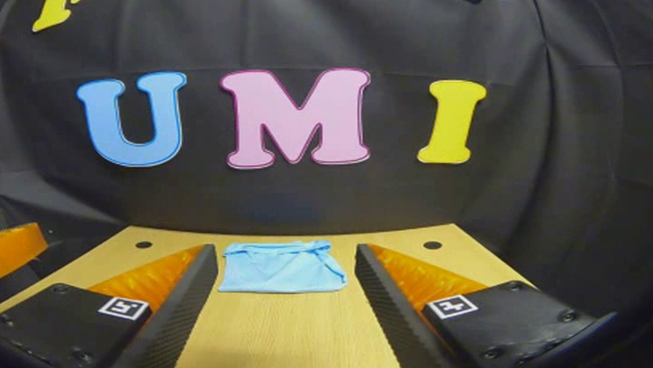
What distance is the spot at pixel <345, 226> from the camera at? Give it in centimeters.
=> Roughly 87 cm.
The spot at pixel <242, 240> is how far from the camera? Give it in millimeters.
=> Roughly 839 mm.
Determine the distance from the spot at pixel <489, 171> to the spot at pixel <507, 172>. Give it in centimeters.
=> Roughly 9 cm.
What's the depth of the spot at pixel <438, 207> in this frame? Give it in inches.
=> Roughly 35 in.
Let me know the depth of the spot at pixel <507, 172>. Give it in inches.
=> Roughly 33 in.
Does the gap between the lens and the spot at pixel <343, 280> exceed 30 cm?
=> Yep.
